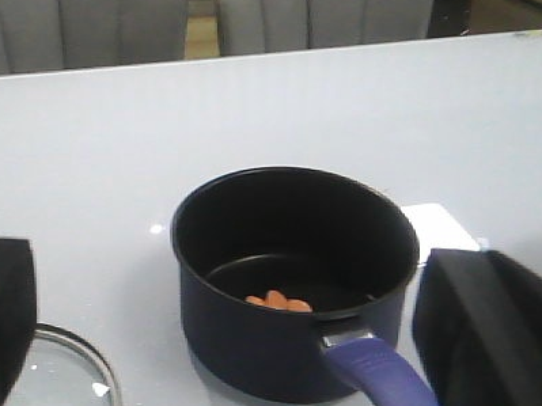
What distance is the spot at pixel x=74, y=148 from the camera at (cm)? about 72.2 cm
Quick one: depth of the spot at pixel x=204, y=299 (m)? about 0.430 m
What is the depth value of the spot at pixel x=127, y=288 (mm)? about 535 mm
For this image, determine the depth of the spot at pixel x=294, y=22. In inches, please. about 56.4 in
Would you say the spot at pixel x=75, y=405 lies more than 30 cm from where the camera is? yes
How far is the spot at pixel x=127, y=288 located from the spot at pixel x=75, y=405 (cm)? about 11.0 cm
